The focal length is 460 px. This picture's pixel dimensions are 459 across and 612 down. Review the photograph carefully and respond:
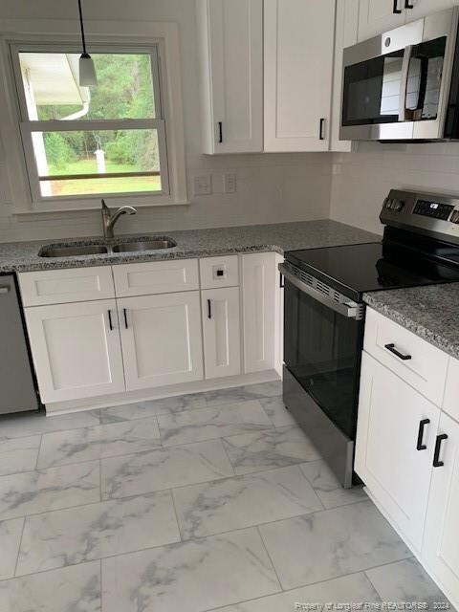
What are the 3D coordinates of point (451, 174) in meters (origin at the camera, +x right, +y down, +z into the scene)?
(1.01, -0.59, 2.08)

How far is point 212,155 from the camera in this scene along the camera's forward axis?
9.57ft

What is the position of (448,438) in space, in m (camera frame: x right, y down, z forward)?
(0.63, 0.38, 1.33)

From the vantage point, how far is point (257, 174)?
305 centimetres

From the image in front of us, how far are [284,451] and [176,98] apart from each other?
2.13 metres

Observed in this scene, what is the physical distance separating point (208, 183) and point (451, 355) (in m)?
2.10

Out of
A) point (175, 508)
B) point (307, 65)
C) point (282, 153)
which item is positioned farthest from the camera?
point (282, 153)

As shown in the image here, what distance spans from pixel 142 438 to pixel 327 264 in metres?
1.28

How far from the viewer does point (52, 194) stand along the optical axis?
9.25ft

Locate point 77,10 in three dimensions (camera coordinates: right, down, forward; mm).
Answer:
(-837, -1634, 2545)

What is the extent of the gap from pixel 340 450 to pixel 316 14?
218cm

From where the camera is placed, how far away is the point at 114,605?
1.50 m

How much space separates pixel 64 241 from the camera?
2.83 m

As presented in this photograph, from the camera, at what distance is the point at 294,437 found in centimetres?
234

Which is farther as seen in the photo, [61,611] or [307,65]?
[307,65]

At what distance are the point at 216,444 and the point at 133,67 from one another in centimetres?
222

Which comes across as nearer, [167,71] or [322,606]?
[322,606]

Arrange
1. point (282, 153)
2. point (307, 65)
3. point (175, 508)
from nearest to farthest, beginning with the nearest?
1. point (175, 508)
2. point (307, 65)
3. point (282, 153)

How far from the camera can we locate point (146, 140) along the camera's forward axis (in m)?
2.87

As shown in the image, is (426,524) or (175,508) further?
(175,508)

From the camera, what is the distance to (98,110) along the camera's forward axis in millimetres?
2754

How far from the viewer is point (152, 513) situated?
1.88 meters

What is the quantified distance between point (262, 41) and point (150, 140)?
868mm
